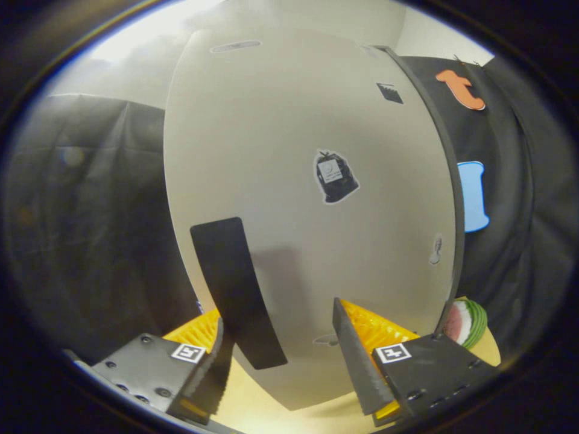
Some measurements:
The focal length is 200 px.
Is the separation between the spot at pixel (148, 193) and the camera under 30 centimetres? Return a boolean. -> False
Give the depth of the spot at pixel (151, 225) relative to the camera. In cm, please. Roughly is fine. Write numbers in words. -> Sixty-two centimetres
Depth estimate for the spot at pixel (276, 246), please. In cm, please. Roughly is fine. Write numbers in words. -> Fourteen centimetres
